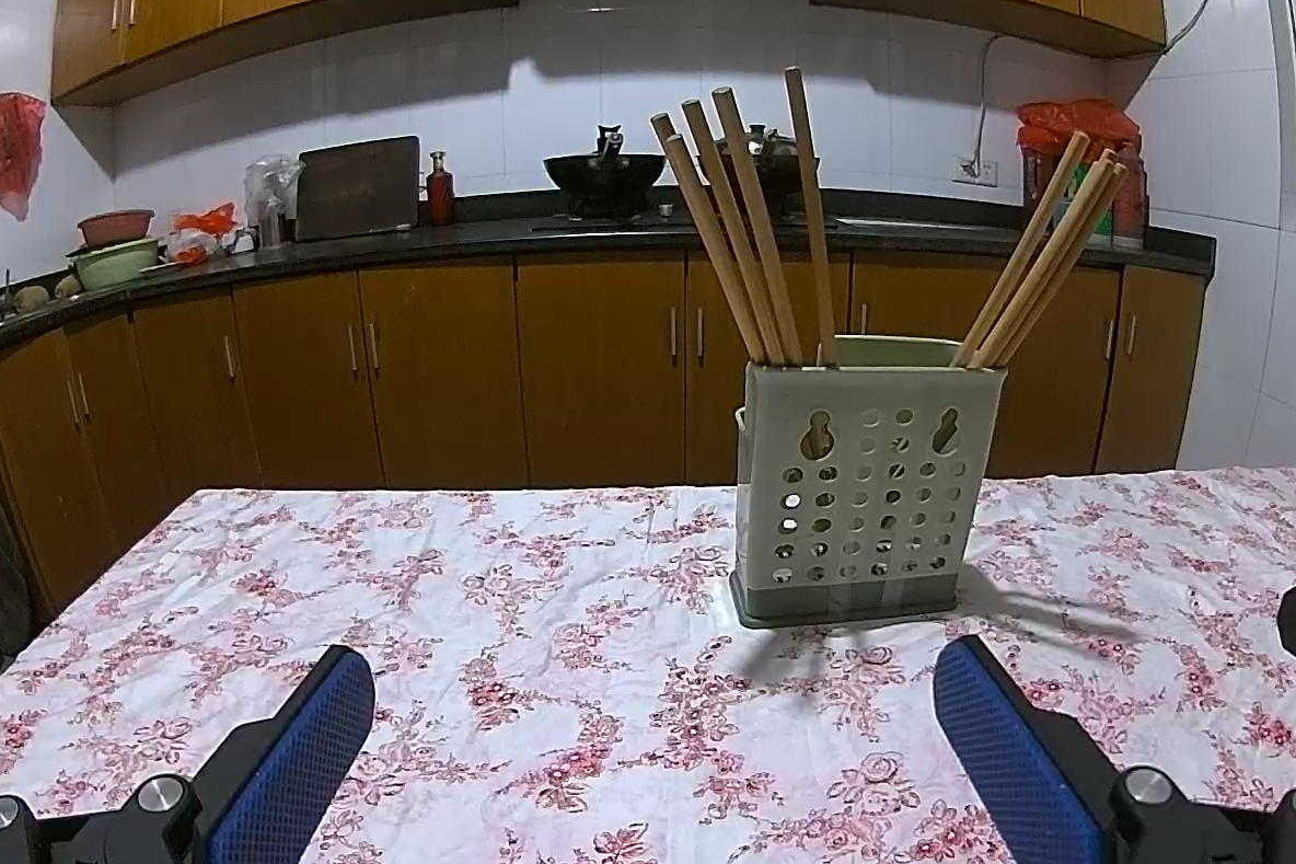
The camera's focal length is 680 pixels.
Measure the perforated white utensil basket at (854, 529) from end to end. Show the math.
Actual span: about 15.9 cm
Opposite edges: (862, 620), (873, 336)
Span in pixels = sqrt((873 - 862)^2 + (620 - 336)^2) = 284 px
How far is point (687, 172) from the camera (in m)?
0.246
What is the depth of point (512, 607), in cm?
37.5
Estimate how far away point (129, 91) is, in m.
1.599
